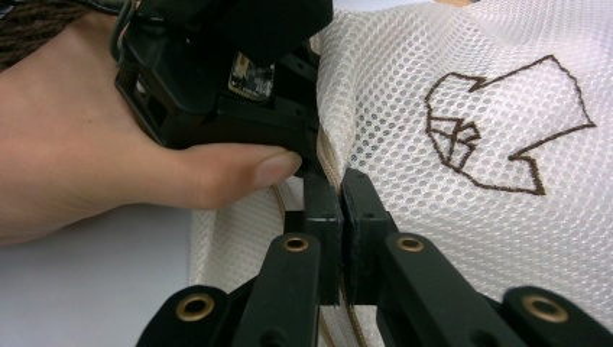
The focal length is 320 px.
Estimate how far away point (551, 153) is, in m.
0.143
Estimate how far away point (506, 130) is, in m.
0.147
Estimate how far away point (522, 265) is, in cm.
13.7
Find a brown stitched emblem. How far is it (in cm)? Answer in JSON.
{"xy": [492, 120], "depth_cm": 14.9}
